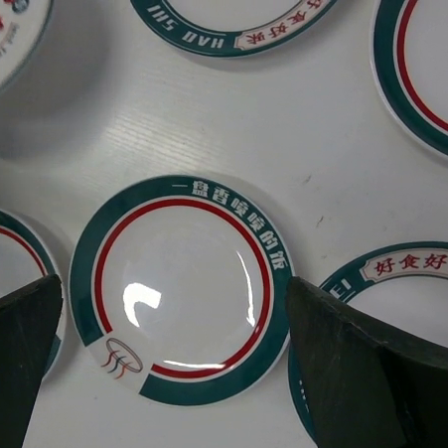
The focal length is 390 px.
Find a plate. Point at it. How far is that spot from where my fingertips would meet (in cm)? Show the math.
Where the fingertips would meet: at (171, 285), depth: about 14.9 cm
Plate: at (181, 272), depth: about 34.3 cm
Forward = object depth - fingertip depth = 34.3 - 14.9 = 19.4 cm
Right of the fingertips: about 0.2 cm
Down from the fingertips: about 1.3 cm
Total distance = sqrt(forward^2 + right^2 + down^2) = sqrt(19.4^2 + 0.2^2 + 1.3^2) = 19.4 cm
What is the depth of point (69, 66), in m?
0.365
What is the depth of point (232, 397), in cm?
32.2
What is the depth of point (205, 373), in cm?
33.7
